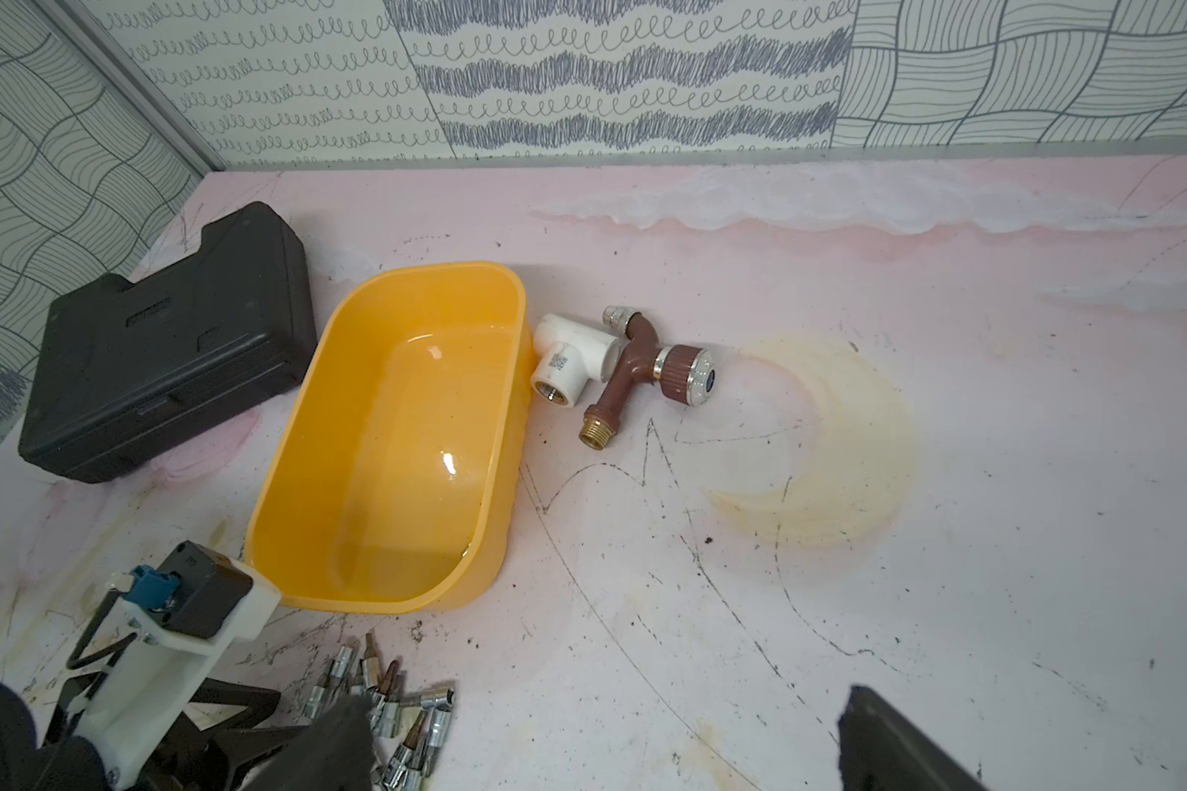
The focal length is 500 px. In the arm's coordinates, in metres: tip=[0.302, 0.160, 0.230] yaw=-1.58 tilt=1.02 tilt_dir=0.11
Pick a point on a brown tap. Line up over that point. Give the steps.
Brown tap: at (673, 364)
Where the gripper would land: (672, 742)
Gap right in the picture ≈ 0.016 m
Gap up in the picture ≈ 0.210 m
Picture right, in the arm's axes = (cos(yaw), sin(yaw)) = (cos(-1.58), sin(-1.58)) = (-0.009, -1.000)
Picture up, in the arm's axes = (-sin(yaw), cos(yaw)) = (1.000, -0.009)
Move = gap right * picture right + gap up * picture up = 0.016 * (-0.009, -1.000) + 0.210 * (1.000, -0.009) = (0.210, -0.018) m
Target = tip + move = (0.302, 0.160) + (0.210, -0.018) = (0.512, 0.142) m
Distance to move = sqrt(0.210^2 + (-0.018)^2) = 0.211 m
Lined up before the move (within 0.02 m)? 0.211 >= 0.02, so no
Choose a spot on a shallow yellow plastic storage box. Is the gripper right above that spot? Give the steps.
Shallow yellow plastic storage box: at (381, 512)
Where the gripper would land: (672, 742)
Gap right in the picture ≈ -0.209 m
Gap up in the picture ≈ 0.138 m
Picture right, in the arm's axes = (cos(yaw), sin(yaw)) = (cos(-1.58), sin(-1.58)) = (-0.009, -1.000)
Picture up, in the arm's axes = (-sin(yaw), cos(yaw)) = (1.000, -0.009)
Move = gap right * picture right + gap up * picture up = -0.209 * (-0.009, -1.000) + 0.138 * (1.000, -0.009) = (0.140, 0.208) m
Target = tip + move = (0.302, 0.160) + (0.140, 0.208) = (0.442, 0.368) m
Distance to move = sqrt(0.140^2 + 0.208^2) = 0.251 m
Lined up (within 0.02 m)? 0.251 >= 0.02, so no
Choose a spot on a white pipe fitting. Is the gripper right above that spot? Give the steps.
White pipe fitting: at (579, 352)
Where the gripper would land: (672, 742)
Gap right in the picture ≈ -0.051 m
Gap up in the picture ≈ 0.231 m
Picture right, in the arm's axes = (cos(yaw), sin(yaw)) = (cos(-1.58), sin(-1.58)) = (-0.009, -1.000)
Picture up, in the arm's axes = (-sin(yaw), cos(yaw)) = (1.000, -0.009)
Move = gap right * picture right + gap up * picture up = -0.051 * (-0.009, -1.000) + 0.231 * (1.000, -0.009) = (0.231, 0.049) m
Target = tip + move = (0.302, 0.160) + (0.231, 0.049) = (0.533, 0.209) m
Distance to move = sqrt(0.231^2 + 0.049^2) = 0.236 m
Lined up (within 0.02 m)? 0.236 >= 0.02, so no
